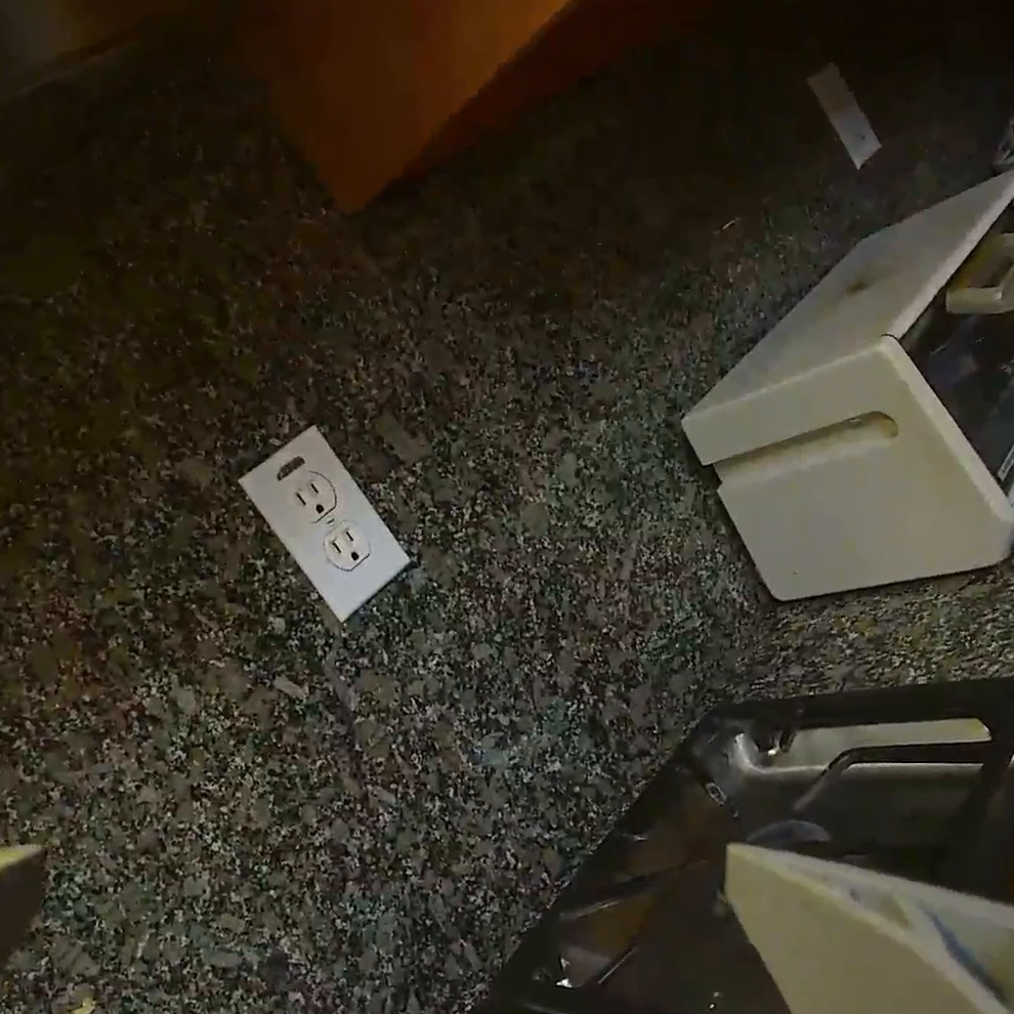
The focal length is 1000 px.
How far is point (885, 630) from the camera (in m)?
0.708
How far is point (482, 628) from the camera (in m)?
0.698
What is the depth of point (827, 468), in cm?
72.4
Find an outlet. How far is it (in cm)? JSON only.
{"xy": [306, 494], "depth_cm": 64.6}
